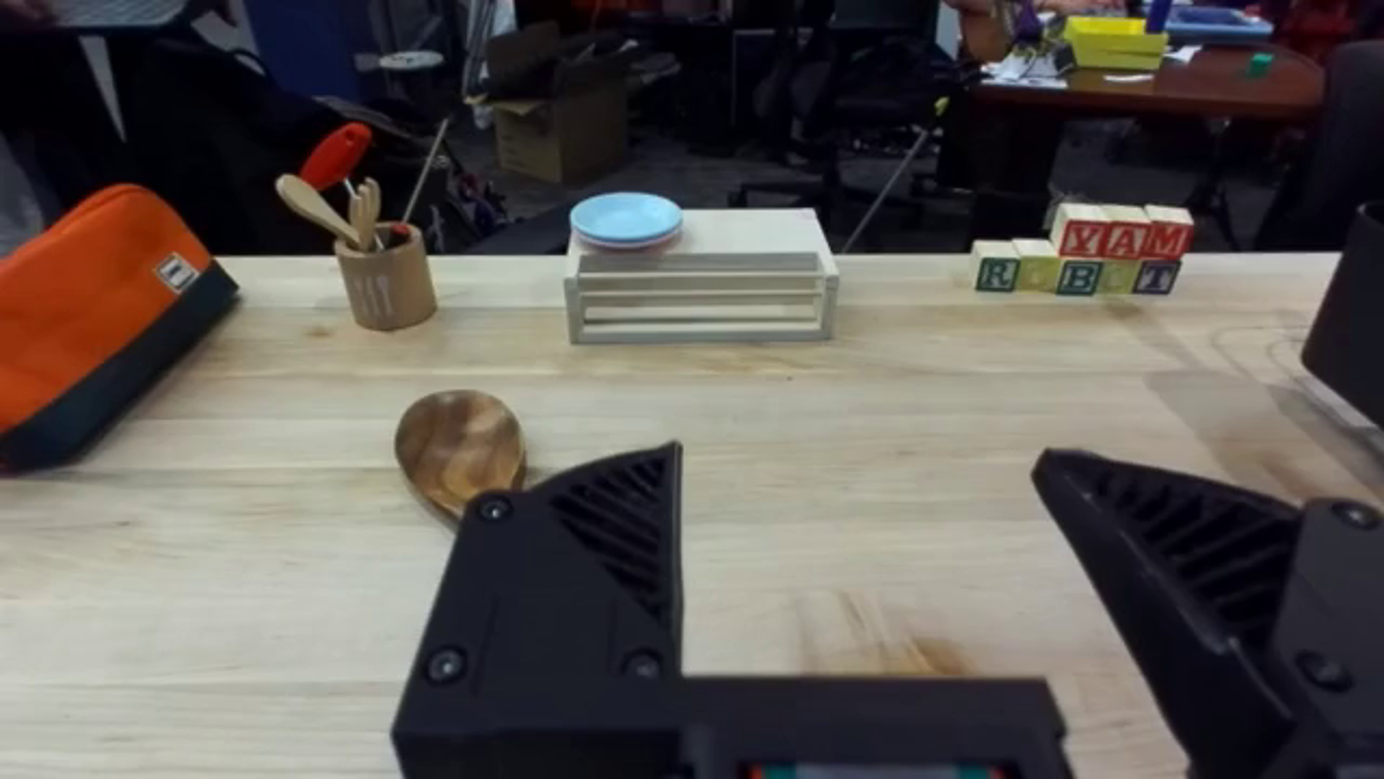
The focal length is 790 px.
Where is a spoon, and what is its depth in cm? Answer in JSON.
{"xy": [459, 436], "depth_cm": 43.8}
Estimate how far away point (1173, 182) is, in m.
2.899
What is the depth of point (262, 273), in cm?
64.0
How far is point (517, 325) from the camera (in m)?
0.571
